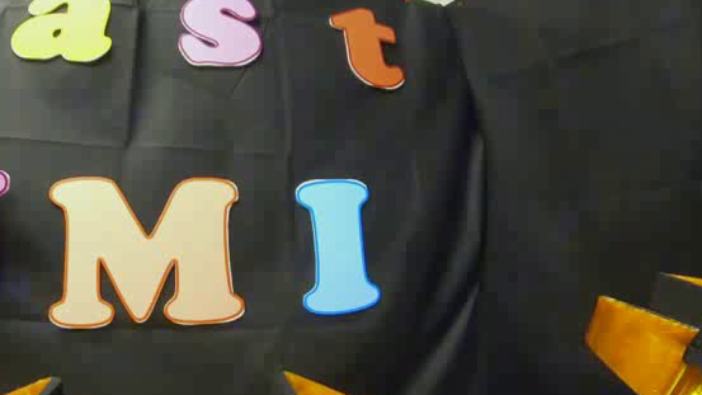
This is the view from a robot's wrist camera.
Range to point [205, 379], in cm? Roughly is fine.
66 centimetres or so.

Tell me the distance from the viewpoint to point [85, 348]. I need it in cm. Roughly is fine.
Depth: 56 centimetres.

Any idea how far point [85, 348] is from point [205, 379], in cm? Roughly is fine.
It comes to 24 centimetres.

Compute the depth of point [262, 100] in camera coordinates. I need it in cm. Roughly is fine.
Approximately 78 centimetres.

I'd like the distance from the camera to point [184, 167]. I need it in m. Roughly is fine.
Roughly 0.69 metres from the viewpoint.

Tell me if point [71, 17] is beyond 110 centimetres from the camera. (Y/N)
N

